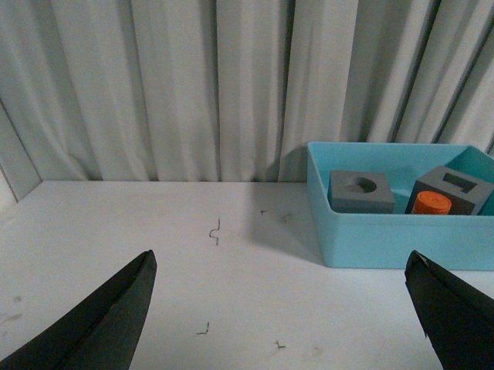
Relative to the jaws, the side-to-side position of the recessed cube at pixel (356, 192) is 159 millimeters right.
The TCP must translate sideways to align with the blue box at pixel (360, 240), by 145 millimeters right.
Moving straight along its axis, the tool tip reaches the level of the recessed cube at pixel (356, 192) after 327 millimeters.
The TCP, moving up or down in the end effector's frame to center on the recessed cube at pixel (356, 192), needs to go 169 millimeters down.
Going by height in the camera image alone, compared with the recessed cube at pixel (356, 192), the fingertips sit lower.
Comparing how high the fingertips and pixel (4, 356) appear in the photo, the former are higher.
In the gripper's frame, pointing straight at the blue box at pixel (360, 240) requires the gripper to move down.
